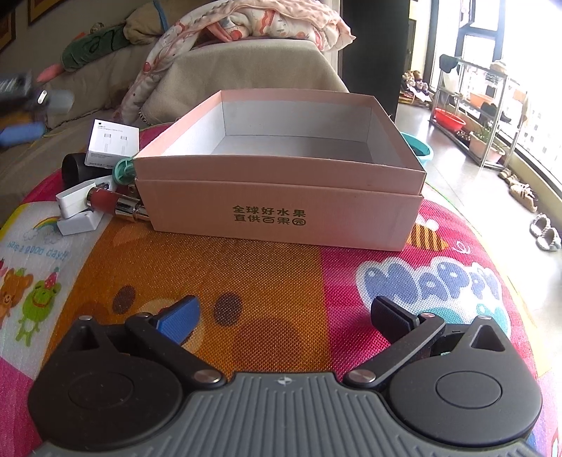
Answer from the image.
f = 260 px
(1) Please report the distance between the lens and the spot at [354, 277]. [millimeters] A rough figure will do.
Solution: 170
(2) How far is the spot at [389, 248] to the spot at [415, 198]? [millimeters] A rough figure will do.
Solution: 47
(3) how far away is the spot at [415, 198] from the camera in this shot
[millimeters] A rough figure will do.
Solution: 150
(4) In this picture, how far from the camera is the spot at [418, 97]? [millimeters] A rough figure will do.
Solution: 2523
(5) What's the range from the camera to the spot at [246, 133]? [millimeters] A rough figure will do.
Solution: 328
